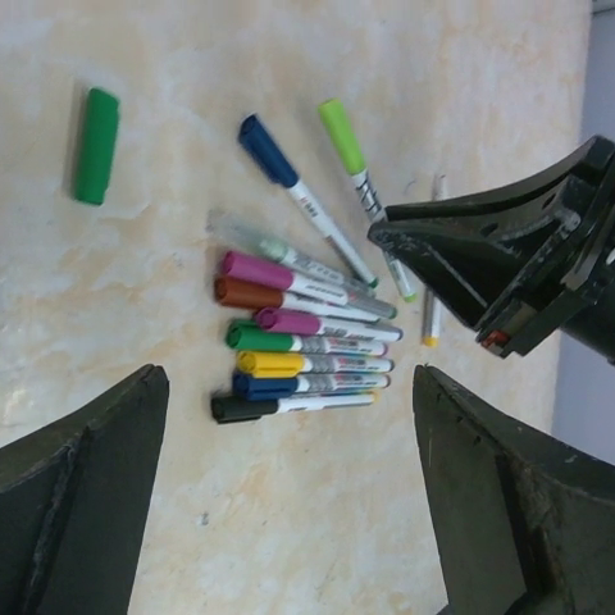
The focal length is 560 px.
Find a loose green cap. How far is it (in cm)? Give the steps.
Location: (95, 144)
Edge pixels: (86, 204), (103, 90)
Span in pixels = sqrt((103 - 86)^2 + (204 - 90)^2) = 115 px
True span: about 4.3 cm
Depth = focal length * true span / span in pixels = 560 * 4.3 / 115 = 20.9 cm
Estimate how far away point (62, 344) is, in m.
0.211
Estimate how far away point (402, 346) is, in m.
0.408
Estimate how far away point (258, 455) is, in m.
0.299
